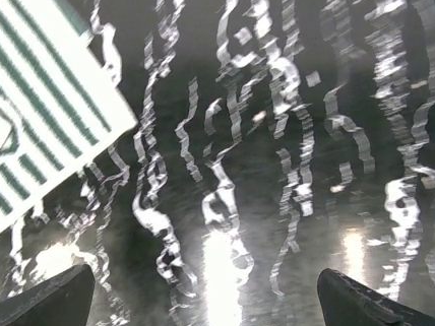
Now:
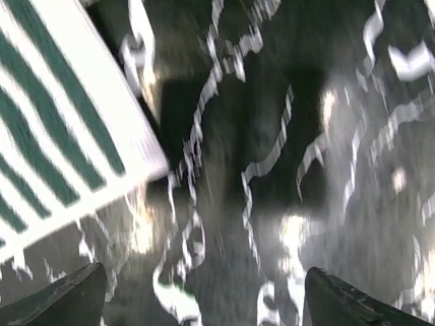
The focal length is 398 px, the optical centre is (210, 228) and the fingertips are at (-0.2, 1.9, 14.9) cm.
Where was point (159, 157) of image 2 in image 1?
[130, 117]
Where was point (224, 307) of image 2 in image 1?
[185, 217]
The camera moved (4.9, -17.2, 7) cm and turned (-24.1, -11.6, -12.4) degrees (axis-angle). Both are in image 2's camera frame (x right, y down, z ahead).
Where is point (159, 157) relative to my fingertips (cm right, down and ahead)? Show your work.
Same point in image 1: (130, 117)
Lens distortion: small
With the camera's turn undone = (130, 117) rotated by (24.1, 11.6, 12.4) degrees = (255, -108)
Parallax in y = -108 - 157 = -265 px
Pixels from centre = -108 - 228 = -336 px
Depth = (focal length · move down - pixels from centre · move ahead) / parallax = (398 · (-17.2) - (-336) · 7) / (-265) = (-6845.6 - (-2352)) / (-265) = -4493.6 / (-265) = 17.0 cm
Right of the camera = (x - centre x) · depth / focal length = (159 - 210) · 17.0 / 398 = -2.2 cm
Down from the camera = (y - centre y) · depth / focal length = (157 - 228) · 17.0 / 398 = -3.0 cm
Offset = (right, down, depth) - fingertips = (-2.2, -3.0, 17.0) - (-0.2, 1.9, 14.9) = (-2.0, -4.9, 2.1) cm
Would the fingertips close on that exact spot? no
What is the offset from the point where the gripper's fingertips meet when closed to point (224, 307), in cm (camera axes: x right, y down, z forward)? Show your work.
Same point in image 1: (185, 217)
Lens distortion: small
With the camera's turn undone = (185, 217) rotated by (24.1, 11.6, 12.4) degrees = (292, 40)
Parallax in y = 40 - 307 = -267 px
Pixels from centre = 40 - 228 = -188 px
Depth = (focal length · move down - pixels from centre · move ahead) / parallax = (398 · (-17.2) - (-188) · 7) / (-267) = (-6845.6 - (-1316)) / (-267) = -5529.6 / (-267) = 20.7 cm
Right of the camera = (x - centre x) · depth / focal length = (224 - 210) · 20.7 / 398 = 0.7 cm
Down from the camera = (y - centre y) · depth / focal length = (307 - 228) · 20.7 / 398 = 4.1 cm
Offset = (right, down, depth) - fingertips = (0.7, 4.1, 20.7) - (-0.2, 1.9, 14.9) = (0.9, 2.2, 5.8) cm
Would the fingertips close on that exact spot? no
